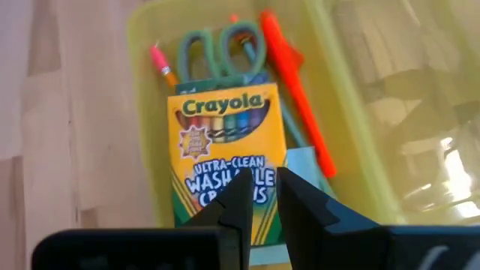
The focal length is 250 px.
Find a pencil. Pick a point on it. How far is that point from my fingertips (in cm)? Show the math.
Where the fingertips would meet: pixel (266, 178), depth: about 10.9 cm
Pencil: pixel (163, 64), depth: about 19.9 cm
Forward = object depth - fingertip depth = 19.9 - 10.9 = 9.0 cm
Right of the fingertips: about -7.5 cm
Down from the fingertips: about -7.7 cm
Straight-line distance = sqrt(forward^2 + right^2 + down^2) = sqrt(9.0^2 + (-7.5)^2 + (-7.7)^2) = 14.0 cm
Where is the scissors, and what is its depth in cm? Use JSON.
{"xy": [220, 49], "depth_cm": 19.8}
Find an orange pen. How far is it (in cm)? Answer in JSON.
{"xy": [296, 90], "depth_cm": 19.2}
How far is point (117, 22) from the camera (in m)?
0.227
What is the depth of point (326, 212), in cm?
6.6
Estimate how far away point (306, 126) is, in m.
0.190
